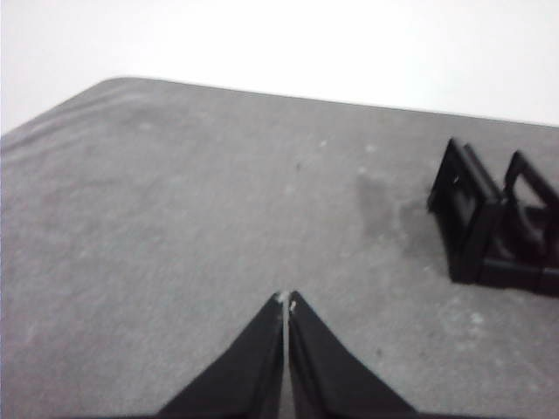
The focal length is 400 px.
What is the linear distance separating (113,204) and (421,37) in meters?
0.546

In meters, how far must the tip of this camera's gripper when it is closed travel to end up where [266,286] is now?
0.177

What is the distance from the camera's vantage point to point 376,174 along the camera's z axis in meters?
0.474

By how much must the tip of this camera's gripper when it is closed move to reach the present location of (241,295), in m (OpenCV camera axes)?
(-0.033, 0.032, 0.164)

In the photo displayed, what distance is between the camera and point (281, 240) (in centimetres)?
34.8

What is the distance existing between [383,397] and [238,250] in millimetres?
266

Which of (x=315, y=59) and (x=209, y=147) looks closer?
(x=209, y=147)

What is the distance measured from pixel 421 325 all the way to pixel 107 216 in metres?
0.276

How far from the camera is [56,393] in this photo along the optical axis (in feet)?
0.702

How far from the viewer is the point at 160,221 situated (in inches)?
14.02

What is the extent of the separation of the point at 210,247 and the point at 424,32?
532 millimetres

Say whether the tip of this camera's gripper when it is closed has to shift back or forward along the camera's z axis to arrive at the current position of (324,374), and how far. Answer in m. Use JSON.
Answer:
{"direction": "back", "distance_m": 0.045}

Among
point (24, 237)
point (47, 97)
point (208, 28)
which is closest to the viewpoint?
point (24, 237)

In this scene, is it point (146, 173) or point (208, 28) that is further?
point (208, 28)

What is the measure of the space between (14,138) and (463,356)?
1.695ft

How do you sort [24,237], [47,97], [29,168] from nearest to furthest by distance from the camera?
[24,237] < [29,168] < [47,97]

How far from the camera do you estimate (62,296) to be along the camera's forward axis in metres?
0.272

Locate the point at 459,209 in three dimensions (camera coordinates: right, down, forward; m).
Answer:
(0.146, -0.001, 0.334)

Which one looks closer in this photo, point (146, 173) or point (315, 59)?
point (146, 173)

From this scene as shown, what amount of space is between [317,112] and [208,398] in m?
0.614

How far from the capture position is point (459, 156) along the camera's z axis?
34.3 cm

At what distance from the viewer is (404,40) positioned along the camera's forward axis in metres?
0.654

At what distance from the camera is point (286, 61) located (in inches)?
27.22

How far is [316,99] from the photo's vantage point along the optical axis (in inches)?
28.04

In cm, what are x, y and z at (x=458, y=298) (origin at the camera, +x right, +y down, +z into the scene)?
(13.1, 6.8, 30.5)

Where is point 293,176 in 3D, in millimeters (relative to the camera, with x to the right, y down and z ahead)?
(9, -38, 449)

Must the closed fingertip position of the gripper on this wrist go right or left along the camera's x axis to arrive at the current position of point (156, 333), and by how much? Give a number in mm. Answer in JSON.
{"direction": "left", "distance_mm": 84}
